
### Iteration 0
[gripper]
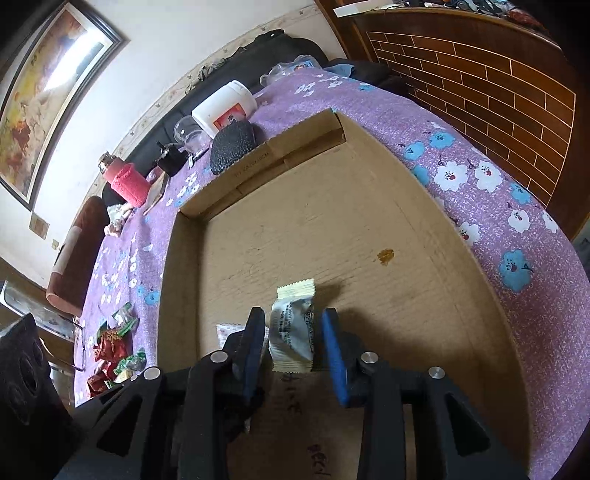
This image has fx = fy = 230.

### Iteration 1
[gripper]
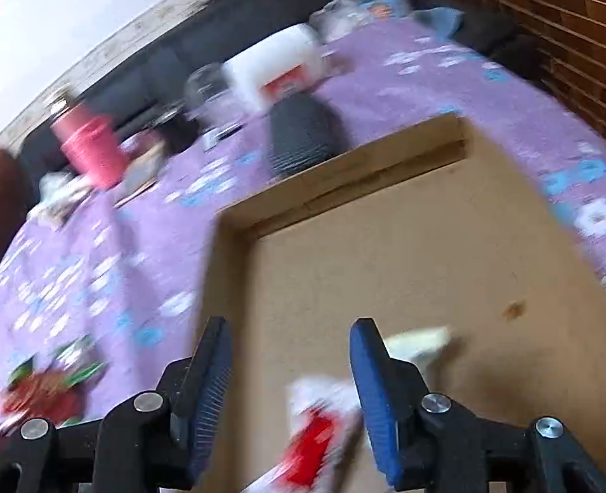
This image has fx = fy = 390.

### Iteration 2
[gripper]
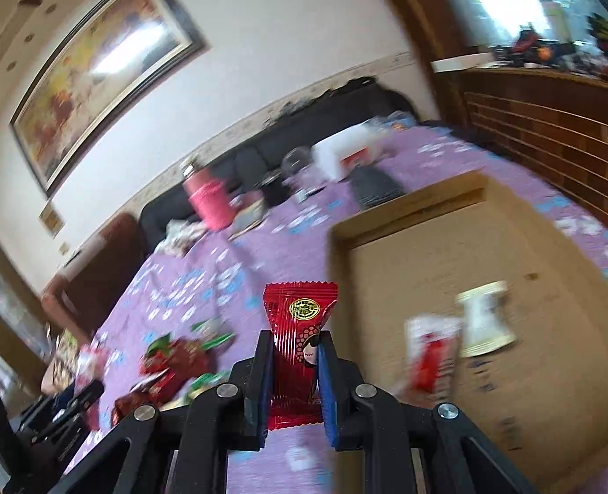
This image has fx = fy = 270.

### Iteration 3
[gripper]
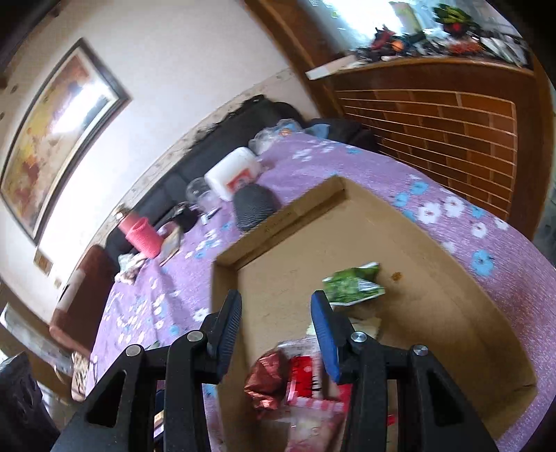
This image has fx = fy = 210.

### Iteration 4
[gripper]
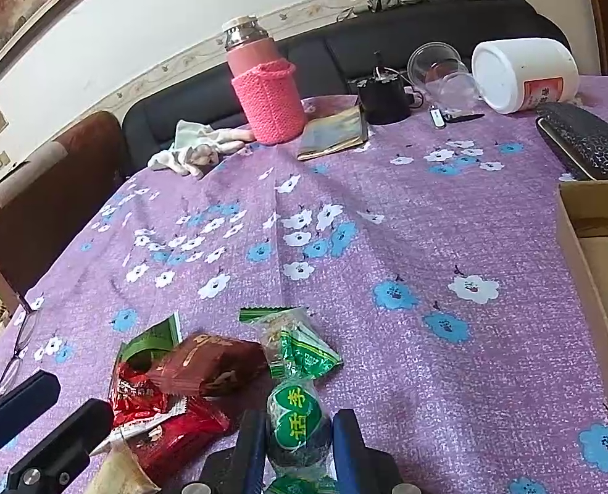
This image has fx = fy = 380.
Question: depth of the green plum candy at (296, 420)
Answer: Roughly 4.2 inches.

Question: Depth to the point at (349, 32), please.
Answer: Roughly 49.4 inches.

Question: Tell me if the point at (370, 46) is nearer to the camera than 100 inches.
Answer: Yes.

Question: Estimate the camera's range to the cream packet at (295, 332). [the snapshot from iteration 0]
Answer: Roughly 4.4 inches.

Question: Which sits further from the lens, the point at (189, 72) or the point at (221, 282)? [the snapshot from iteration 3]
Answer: The point at (189, 72).

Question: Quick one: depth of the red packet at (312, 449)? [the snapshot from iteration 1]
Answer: Roughly 6.4 inches.

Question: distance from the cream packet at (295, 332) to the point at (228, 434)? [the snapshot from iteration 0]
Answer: Roughly 2.6 inches.

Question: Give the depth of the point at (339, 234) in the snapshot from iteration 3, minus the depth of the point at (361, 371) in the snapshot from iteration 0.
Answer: 6.5 inches.

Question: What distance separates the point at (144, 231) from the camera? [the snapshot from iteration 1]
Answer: Roughly 16.6 inches.

